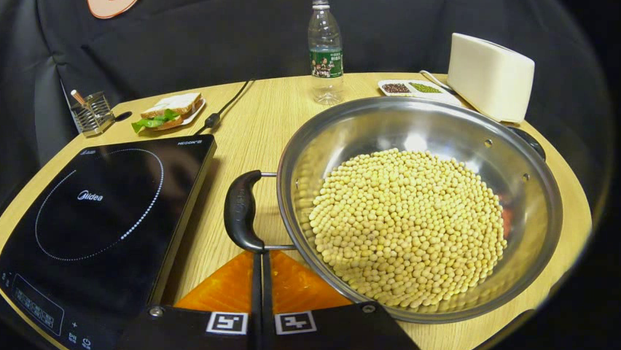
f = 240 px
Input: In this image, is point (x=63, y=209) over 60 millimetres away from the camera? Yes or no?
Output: yes
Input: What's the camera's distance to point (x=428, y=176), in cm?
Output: 25.2 centimetres, roughly.
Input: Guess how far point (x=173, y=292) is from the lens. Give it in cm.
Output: Close to 15.4 centimetres.
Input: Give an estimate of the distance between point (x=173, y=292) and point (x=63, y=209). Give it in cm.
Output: Somewhere around 16.5 centimetres.
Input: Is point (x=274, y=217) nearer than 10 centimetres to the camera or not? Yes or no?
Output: no
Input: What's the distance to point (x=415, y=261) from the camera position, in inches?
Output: Maybe 7.0 inches.
